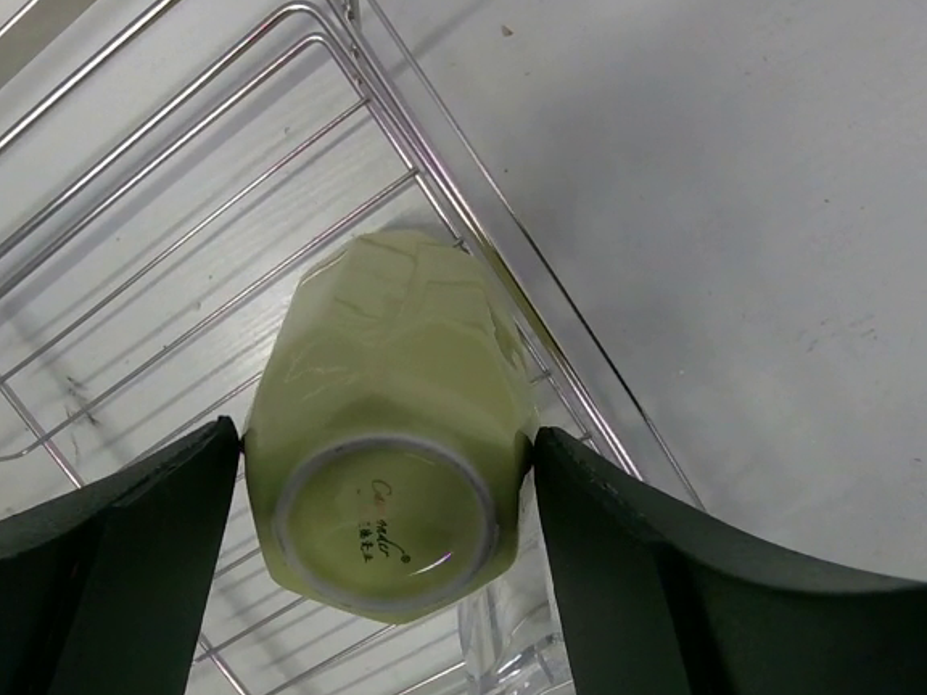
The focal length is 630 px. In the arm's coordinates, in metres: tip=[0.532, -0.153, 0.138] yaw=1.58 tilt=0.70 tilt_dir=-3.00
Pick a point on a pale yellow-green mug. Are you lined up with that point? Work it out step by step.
Pale yellow-green mug: pixel (391, 422)
Spot straight below the gripper: (384, 437)
Error right in the image ≈ 0.005 m
Error up in the image ≈ 0.011 m
Image right, in the arm's axes = (cos(yaw), sin(yaw)) = (cos(1.58), sin(1.58)) = (-0.009, 1.000)
Image up, in the arm's axes = (-sin(yaw), cos(yaw)) = (-1.000, -0.009)
Move = error right * image right + error up * image up = 0.005 * (-0.009, 1.000) + 0.011 * (-1.000, -0.009) = (-0.011, 0.005) m
Goal = tip + move = (0.532, -0.153) + (-0.011, 0.005) = (0.521, -0.148) m
Distance to move = sqrt((-0.011)^2 + 0.005^2) = 0.012 m
Lined up (within 0.02 m)? 0.012 < 0.02, so yes
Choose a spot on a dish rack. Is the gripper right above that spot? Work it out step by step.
Dish rack: pixel (102, 309)
Spot straight below the gripper: (384, 437)
Error right in the image ≈ -0.147 m
Error up in the image ≈ 0.015 m
Image right, in the arm's axes = (cos(yaw), sin(yaw)) = (cos(1.58), sin(1.58)) = (-0.009, 1.000)
Image up, in the arm's axes = (-sin(yaw), cos(yaw)) = (-1.000, -0.009)
Move = error right * image right + error up * image up = -0.147 * (-0.009, 1.000) + 0.015 * (-1.000, -0.009) = (-0.014, -0.147) m
Goal = tip + move = (0.532, -0.153) + (-0.014, -0.147) = (0.518, -0.300) m
Distance to move = sqrt((-0.014)^2 + (-0.147)^2) = 0.148 m
Lined up (within 0.02 m)? 0.148 >= 0.02, so no
